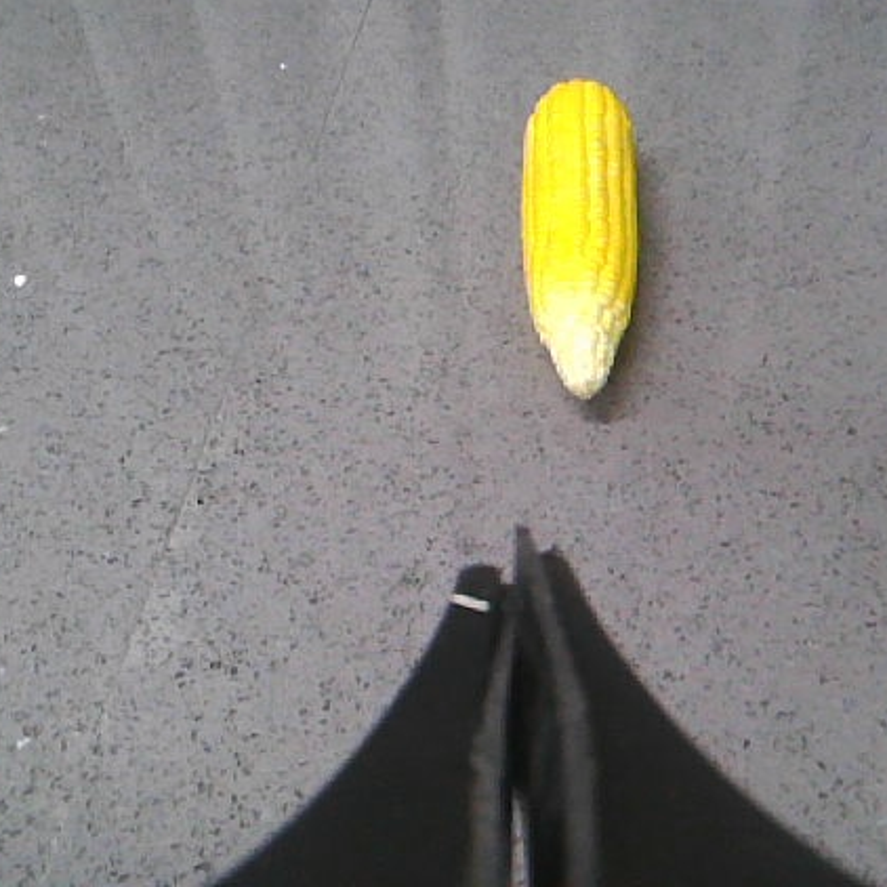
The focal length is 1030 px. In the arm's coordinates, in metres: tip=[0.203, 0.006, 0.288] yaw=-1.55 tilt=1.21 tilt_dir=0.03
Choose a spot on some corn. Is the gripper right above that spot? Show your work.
Corn: at (579, 181)
Going straight down, the gripper lands: below the image
Error right in the image ≈ 0.023 m
Error up in the image ≈ 0.296 m
Image right, in the arm's axes = (cos(yaw), sin(yaw)) = (cos(-1.55), sin(-1.55)) = (0.021, -1.000)
Image up, in the arm's axes = (-sin(yaw), cos(yaw)) = (1.000, 0.021)
Move = error right × image right + error up × image up = 0.023 × (0.021, -1.000) + 0.296 × (1.000, 0.021) = (0.296, -0.017) m
Goal = tip + move = (0.203, 0.006) + (0.296, -0.017) = (0.499, -0.011) m
Length of the move = √(0.296² + (-0.017)²) = 0.296 m
Lined up (within 0.02 m)? 0.296 ≥ 0.02, so no
